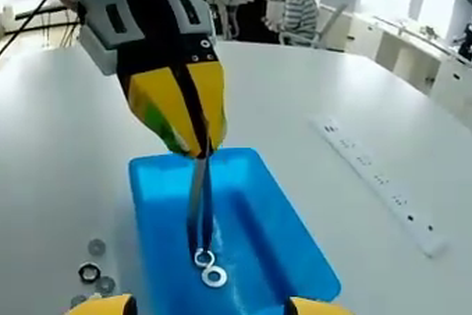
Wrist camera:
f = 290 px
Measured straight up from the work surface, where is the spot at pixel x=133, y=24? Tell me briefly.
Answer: Its height is 17.9 cm.
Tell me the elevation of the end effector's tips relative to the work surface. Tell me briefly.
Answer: I'd estimate 8.7 cm.
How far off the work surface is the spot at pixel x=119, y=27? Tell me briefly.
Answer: Its height is 17.8 cm.
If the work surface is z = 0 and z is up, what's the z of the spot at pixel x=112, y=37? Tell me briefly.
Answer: Its height is 17.4 cm.
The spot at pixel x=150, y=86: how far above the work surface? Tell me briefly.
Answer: Its height is 15.5 cm.
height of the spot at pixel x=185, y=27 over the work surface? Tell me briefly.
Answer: Its height is 17.6 cm.
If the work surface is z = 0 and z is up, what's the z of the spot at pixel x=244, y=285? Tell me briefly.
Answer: Its height is 0.0 cm.
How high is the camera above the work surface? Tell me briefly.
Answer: The camera is at 21.3 cm.
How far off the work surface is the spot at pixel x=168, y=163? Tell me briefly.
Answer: It's 4.5 cm up.
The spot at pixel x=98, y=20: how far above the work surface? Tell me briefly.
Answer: Its height is 18.2 cm.
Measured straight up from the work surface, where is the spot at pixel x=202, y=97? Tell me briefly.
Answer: It's 15.0 cm up.
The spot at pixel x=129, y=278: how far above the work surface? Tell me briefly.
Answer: Its height is 0.0 cm.
